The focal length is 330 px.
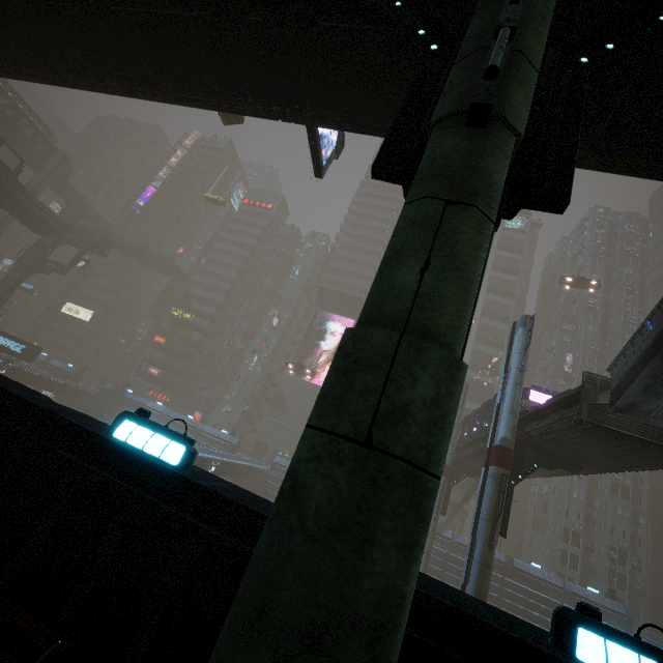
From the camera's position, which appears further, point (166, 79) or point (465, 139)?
point (166, 79)

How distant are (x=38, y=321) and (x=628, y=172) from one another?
81.0m

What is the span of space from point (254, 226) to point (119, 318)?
37528 millimetres

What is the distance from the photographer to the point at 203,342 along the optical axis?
2589 inches

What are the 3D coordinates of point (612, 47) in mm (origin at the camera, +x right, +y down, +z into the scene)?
(3828, -3870, 4512)

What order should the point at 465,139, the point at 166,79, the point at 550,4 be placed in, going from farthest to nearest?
the point at 166,79, the point at 550,4, the point at 465,139

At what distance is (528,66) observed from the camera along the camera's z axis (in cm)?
292

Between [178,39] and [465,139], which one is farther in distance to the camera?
[178,39]

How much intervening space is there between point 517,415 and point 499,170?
18.2 metres

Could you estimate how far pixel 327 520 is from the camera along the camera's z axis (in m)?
1.52

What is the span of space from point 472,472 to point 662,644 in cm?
2911

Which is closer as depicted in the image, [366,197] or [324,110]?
[324,110]

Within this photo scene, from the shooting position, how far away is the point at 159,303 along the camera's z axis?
7056cm

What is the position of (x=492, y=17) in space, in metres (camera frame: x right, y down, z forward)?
(1.54, -3.01, 3.18)

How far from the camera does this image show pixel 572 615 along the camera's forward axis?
3365 mm

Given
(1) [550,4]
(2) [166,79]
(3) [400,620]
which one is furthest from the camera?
(2) [166,79]

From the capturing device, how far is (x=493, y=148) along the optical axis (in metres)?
2.52

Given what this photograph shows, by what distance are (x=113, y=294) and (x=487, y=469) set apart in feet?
272

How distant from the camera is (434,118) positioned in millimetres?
2830

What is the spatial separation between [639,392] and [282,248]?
6877 cm

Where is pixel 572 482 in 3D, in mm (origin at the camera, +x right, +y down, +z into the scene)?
(37509, 23473, 51625)

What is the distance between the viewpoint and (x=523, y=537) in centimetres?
5909

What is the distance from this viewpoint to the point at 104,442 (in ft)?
15.1
